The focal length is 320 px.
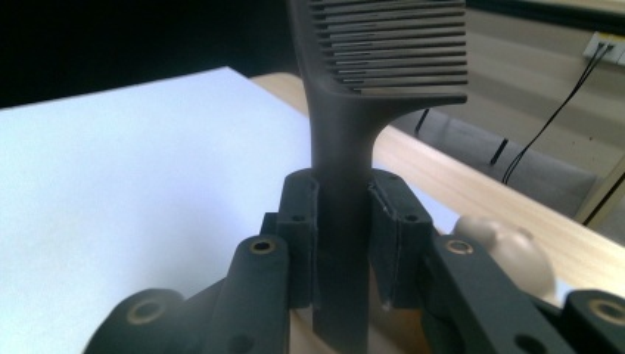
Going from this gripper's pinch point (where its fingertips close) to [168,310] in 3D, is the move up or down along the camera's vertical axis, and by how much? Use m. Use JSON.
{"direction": "down", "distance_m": 0.017}

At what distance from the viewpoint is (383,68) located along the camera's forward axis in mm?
83

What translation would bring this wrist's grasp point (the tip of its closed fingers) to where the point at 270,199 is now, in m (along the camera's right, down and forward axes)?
(-0.040, 0.011, 0.128)

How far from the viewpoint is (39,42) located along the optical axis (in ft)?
1.26

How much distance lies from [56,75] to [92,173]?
24.7 centimetres

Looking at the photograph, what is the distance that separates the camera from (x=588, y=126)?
102.8 cm

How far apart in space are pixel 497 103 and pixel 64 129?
1.34 m

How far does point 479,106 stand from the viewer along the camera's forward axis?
1.27 meters

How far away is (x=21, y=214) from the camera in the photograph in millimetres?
217

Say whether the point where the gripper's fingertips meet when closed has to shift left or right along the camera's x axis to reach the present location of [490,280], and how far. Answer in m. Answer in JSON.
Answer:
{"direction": "right", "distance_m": 0.024}

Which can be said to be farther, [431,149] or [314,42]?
[431,149]

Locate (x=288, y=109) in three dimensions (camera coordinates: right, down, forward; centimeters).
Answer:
(-2.7, -7.5, 36.4)

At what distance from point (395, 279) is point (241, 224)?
15.8 centimetres

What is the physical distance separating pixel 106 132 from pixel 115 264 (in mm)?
175

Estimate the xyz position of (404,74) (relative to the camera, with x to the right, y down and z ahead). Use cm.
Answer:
(2.4, -2.6, 8.2)

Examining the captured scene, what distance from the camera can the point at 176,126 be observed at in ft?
1.06

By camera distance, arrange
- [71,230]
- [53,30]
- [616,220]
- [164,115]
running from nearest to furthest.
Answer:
[71,230], [164,115], [53,30], [616,220]

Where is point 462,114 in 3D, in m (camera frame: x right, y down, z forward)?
(0.633, -0.262, 1.346)

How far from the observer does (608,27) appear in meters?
0.66

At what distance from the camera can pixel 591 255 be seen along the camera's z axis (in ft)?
0.79

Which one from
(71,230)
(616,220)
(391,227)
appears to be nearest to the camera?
(391,227)

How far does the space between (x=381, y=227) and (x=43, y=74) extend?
1.621ft

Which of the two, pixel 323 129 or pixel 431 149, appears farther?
pixel 431 149

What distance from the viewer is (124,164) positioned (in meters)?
0.27

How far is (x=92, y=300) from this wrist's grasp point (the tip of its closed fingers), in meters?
0.15

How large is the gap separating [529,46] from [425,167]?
3.488 ft

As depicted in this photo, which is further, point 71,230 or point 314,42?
point 71,230
